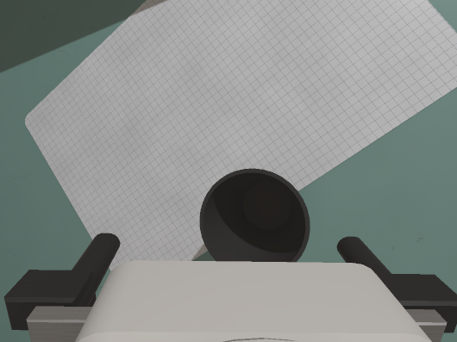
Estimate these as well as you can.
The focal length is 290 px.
What's the distance from my viewpoint to the cup? Reply in plain English.
Answer: The estimated depth of the cup from the camera is 12.4 inches.
Required end-effector translation to the spot at pixel (x=97, y=127)? Reply in plain English.
Answer: To land the fingertips on the spot at pixel (x=97, y=127), translate the gripper 5.9 inches left, 0.3 inches up and 10.1 inches forward.
How far is the cup displaced sideways from the gripper fingers? Reply in plain English.
Answer: The lateral move that lines the hand up with the cup is 1.5 inches right.
For the fingertips to meet the spot at pixel (x=341, y=56), what sideways, vertical and forward/back shift is required? Reply in plain English.
Answer: My fingers reach the spot at pixel (x=341, y=56) once I move 4.9 inches right, 3.5 inches up and 7.8 inches forward.
Given the gripper's current pointing direction, how far ahead of the fingertips is the spot at pixel (x=344, y=82)? Reply in plain English.
Answer: Along where the gripper points, the separation between its tips and the spot at pixel (x=344, y=82) is 7.5 inches.
Are the gripper and the spot at pixel (x=344, y=82) aligned to within 2 inches? Write 1 for yes and 0 for no.
Answer: 0
